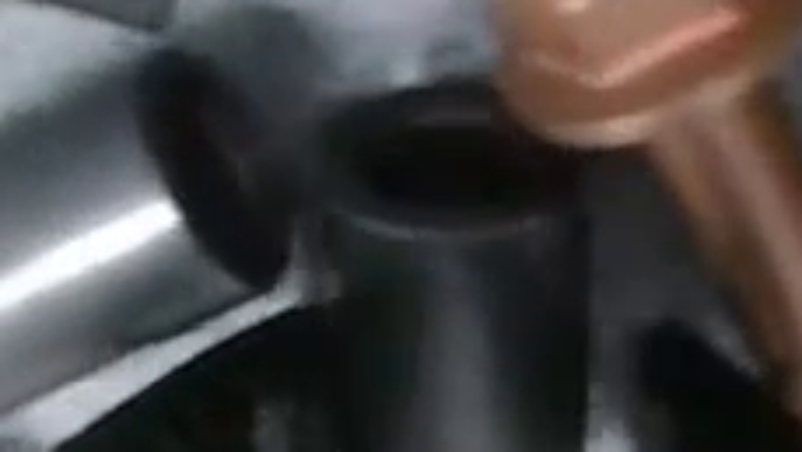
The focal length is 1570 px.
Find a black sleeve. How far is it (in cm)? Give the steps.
Position in the image: (460, 261)
Opposite edges: (345, 358), (588, 328)
Span in the image = √((588 − 345)² + (358 − 328)²) = 245 px
True span ≈ 1.6 cm
Depth = focal length × true span / span in the image = 1570 × 1.6 / 245 = 10.3 cm
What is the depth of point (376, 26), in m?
0.107
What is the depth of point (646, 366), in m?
0.117
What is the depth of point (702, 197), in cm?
10.3
